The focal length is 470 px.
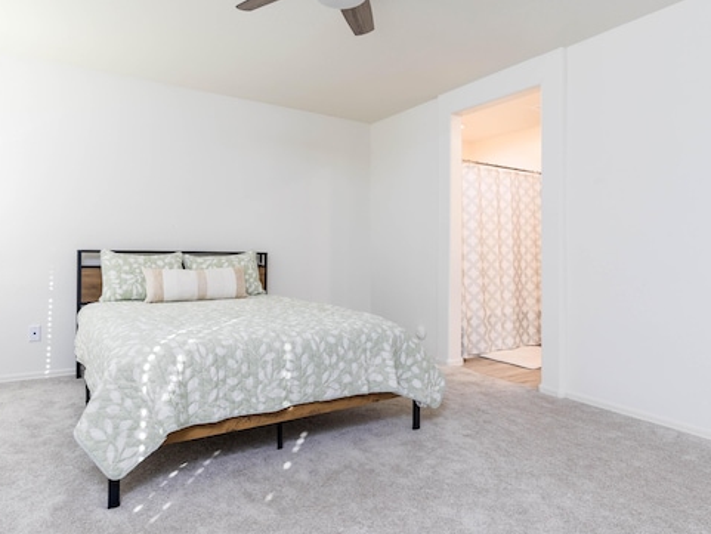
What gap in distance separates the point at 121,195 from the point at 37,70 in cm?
104

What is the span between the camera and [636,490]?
6.38ft

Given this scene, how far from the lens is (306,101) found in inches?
169

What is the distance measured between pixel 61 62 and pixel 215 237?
5.64 ft

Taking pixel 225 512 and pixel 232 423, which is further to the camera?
pixel 232 423

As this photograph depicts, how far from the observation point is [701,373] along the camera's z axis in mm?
2627

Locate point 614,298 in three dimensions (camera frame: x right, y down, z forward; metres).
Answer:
(1.59, 0.19, 3.02)

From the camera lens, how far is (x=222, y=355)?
200 centimetres

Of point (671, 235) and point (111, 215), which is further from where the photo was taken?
point (111, 215)

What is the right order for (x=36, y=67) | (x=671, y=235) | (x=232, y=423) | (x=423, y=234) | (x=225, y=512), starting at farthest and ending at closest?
(x=423, y=234) > (x=36, y=67) > (x=671, y=235) > (x=232, y=423) > (x=225, y=512)

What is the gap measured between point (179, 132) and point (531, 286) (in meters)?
3.74

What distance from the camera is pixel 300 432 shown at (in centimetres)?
250

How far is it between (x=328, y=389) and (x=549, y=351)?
1.78 m

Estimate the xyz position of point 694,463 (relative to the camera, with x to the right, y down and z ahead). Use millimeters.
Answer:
(1531, 892, 2231)

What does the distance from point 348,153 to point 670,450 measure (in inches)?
143

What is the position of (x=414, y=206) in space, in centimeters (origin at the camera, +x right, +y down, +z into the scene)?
(54, -57, 446)

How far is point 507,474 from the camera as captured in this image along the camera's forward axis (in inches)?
81.2

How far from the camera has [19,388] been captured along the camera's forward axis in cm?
314

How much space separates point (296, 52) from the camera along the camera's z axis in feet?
10.7

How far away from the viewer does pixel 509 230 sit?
4836mm

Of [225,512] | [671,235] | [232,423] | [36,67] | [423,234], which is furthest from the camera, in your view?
[423,234]

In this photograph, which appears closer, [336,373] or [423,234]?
[336,373]

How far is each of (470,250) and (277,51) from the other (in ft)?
7.96
